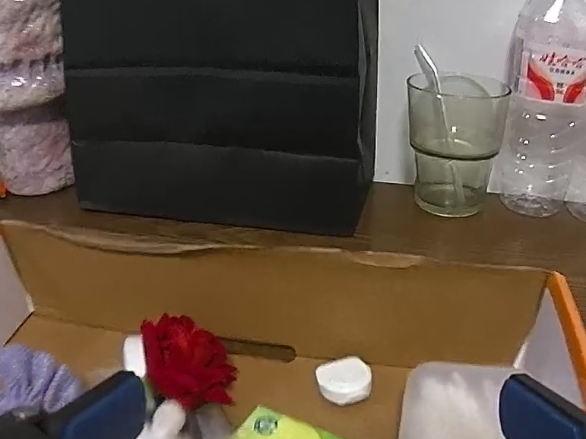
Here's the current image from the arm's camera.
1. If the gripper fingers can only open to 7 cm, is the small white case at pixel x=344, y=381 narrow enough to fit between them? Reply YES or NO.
YES
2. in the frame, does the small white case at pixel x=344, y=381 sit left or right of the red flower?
right
